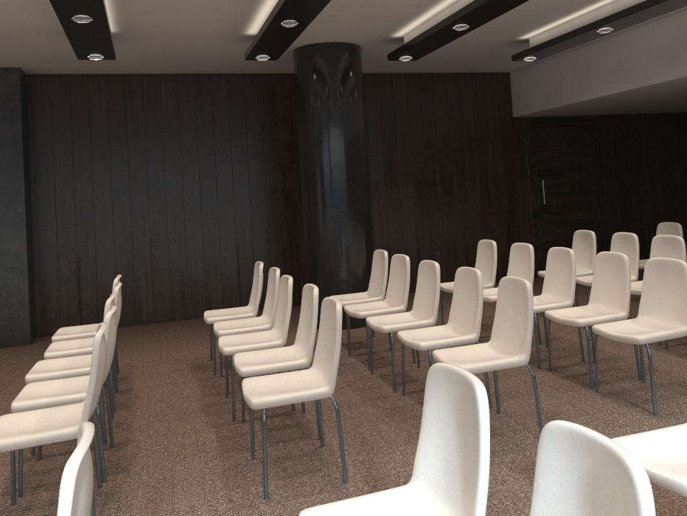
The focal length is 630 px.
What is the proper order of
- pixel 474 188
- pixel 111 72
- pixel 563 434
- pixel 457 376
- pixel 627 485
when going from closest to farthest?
pixel 627 485 → pixel 563 434 → pixel 457 376 → pixel 111 72 → pixel 474 188

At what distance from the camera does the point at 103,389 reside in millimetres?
5429

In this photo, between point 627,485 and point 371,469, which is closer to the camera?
point 627,485

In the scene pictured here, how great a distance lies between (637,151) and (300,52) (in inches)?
247

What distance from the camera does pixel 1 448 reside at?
3.01 meters

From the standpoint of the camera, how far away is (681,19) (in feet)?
20.4

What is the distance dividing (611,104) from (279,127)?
182 inches

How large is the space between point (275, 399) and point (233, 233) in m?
5.19

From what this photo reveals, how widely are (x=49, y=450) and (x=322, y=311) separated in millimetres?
1972

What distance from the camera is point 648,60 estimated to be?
22.1 ft

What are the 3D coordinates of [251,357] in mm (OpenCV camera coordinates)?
(-600, 633, 4252)

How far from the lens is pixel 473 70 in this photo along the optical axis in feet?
29.4

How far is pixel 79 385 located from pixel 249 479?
3.89ft

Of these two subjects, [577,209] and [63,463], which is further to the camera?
[577,209]

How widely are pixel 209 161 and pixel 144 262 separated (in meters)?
1.50

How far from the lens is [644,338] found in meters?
4.03

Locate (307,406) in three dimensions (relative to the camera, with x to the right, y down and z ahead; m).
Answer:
(-0.25, 1.03, 4.66)

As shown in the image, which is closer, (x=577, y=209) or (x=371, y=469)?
(x=371, y=469)

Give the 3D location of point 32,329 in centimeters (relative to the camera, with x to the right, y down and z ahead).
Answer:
(-358, 81, 752)

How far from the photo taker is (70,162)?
7662 mm

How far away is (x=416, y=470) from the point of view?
2.31 meters

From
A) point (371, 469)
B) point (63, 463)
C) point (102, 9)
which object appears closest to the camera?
point (371, 469)

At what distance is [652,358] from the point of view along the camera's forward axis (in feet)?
17.1
